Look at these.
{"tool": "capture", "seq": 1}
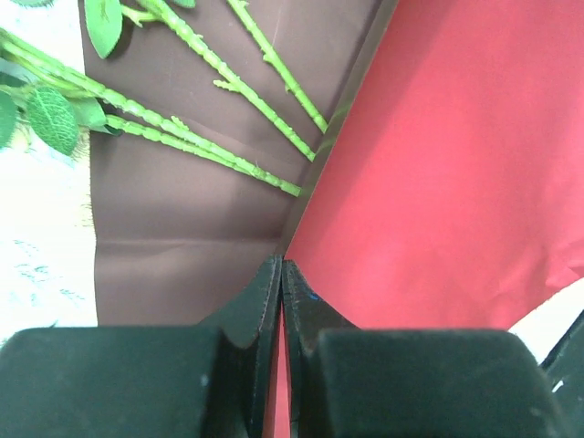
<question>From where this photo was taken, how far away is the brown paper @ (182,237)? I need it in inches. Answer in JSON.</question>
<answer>{"result_in": 8.7}</answer>
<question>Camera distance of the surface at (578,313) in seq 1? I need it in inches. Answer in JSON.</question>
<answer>{"result_in": 10.1}</answer>
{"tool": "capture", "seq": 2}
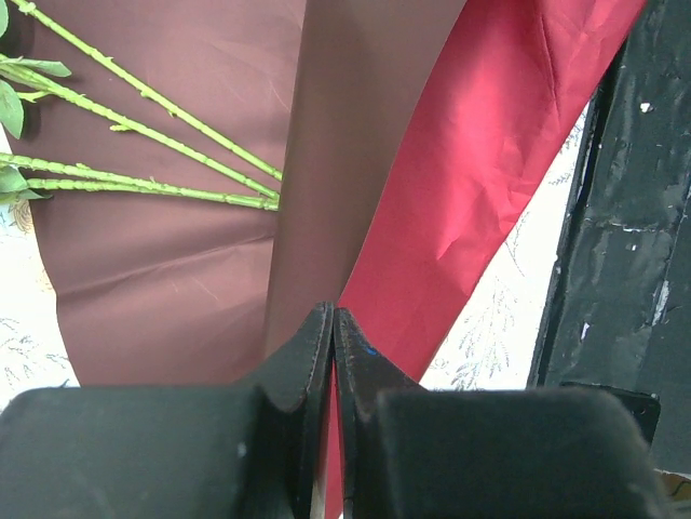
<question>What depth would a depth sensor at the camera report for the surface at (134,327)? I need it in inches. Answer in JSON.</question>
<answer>{"result_in": 11.3}</answer>
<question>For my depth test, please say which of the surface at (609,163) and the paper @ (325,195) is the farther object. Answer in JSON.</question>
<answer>{"result": "surface at (609,163)"}</answer>
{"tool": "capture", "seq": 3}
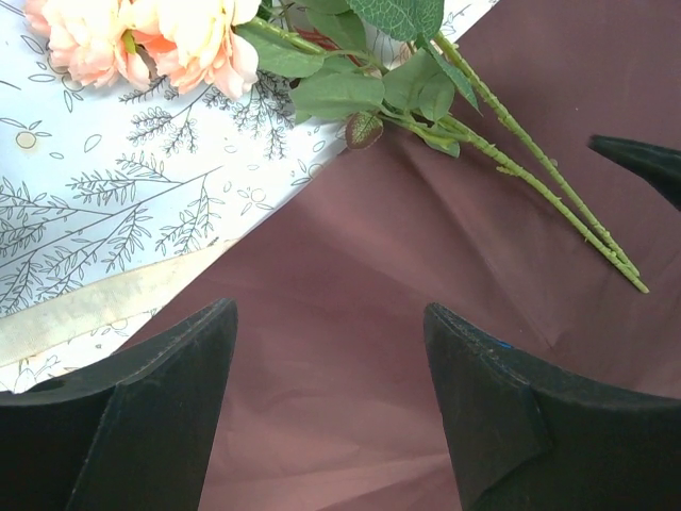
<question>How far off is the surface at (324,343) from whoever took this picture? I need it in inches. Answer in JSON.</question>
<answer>{"result_in": 10.5}</answer>
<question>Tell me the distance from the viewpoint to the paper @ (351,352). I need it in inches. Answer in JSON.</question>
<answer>{"result_in": 10.8}</answer>
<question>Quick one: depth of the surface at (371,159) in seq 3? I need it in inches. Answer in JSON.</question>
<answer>{"result_in": 9.7}</answer>
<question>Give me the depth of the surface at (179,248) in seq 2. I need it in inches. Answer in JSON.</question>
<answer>{"result_in": 11.0}</answer>
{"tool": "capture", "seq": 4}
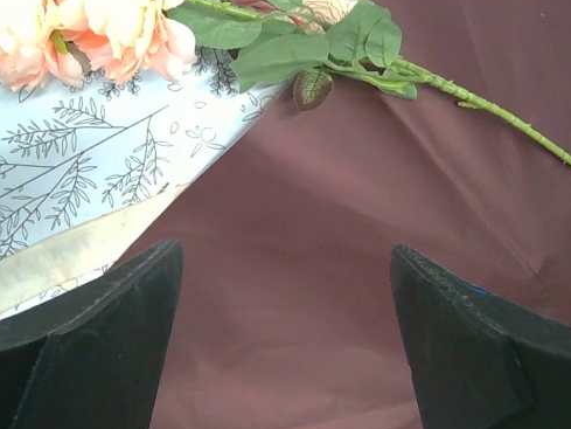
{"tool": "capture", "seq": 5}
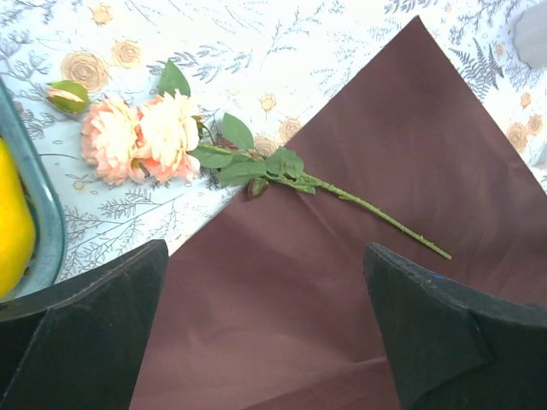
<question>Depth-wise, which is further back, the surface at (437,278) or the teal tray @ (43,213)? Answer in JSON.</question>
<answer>{"result": "teal tray @ (43,213)"}</answer>
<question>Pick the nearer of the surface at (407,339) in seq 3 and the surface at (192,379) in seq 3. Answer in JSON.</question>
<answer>{"result": "surface at (192,379) in seq 3"}</answer>
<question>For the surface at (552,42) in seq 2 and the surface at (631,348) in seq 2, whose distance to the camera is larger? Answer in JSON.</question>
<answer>{"result": "surface at (631,348) in seq 2"}</answer>
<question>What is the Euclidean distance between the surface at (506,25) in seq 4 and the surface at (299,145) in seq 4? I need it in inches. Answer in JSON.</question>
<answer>{"result_in": 6.0}</answer>
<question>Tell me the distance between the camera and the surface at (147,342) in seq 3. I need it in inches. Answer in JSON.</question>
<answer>{"result_in": 4.0}</answer>
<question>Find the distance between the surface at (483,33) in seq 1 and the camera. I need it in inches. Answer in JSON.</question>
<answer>{"result_in": 7.4}</answer>
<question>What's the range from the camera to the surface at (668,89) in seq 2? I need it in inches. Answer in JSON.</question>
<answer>{"result_in": 10.4}</answer>
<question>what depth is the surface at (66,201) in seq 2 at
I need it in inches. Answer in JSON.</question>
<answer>{"result_in": 10.8}</answer>
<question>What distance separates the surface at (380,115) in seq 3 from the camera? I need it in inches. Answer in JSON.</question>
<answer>{"result_in": 9.1}</answer>
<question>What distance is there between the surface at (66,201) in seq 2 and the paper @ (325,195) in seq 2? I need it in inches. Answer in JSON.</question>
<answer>{"result_in": 8.2}</answer>
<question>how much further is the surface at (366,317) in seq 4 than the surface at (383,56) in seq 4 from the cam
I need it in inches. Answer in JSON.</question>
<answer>{"result_in": 2.4}</answer>
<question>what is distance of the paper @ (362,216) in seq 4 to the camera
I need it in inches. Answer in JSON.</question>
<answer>{"result_in": 10.8}</answer>
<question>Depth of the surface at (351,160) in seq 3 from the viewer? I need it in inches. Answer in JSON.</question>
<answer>{"result_in": 9.6}</answer>
